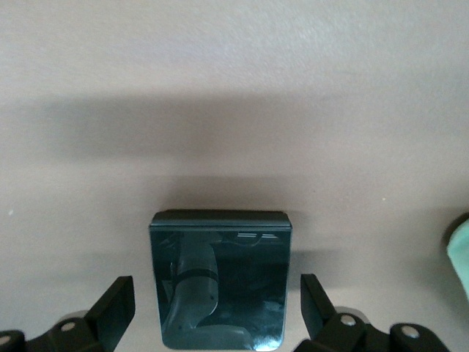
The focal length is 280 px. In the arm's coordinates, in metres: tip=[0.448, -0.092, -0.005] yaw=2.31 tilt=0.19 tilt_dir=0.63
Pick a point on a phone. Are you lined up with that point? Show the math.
Phone: at (218, 279)
Going straight down, the gripper lands at: (217, 280)
Error right in the picture ≈ 0.002 m
Error up in the picture ≈ 0.012 m
Picture right, in the arm's axes = (cos(yaw), sin(yaw)) = (cos(2.31), sin(2.31)) = (-0.674, 0.739)
Picture up, in the arm's axes = (-sin(yaw), cos(yaw)) = (-0.739, -0.674)
Move = error right × picture right + error up × picture up = 0.002 × (-0.674, 0.739) + 0.012 × (-0.739, -0.674) = (-0.010, -0.007) m
Target = tip + move = (0.448, -0.092) + (-0.010, -0.007) = (0.438, -0.099) m
Distance to move = √((-0.010)² + (-0.007)²) = 0.012 m
Lined up (within 0.02 m)? 0.012 < 0.02, so yes
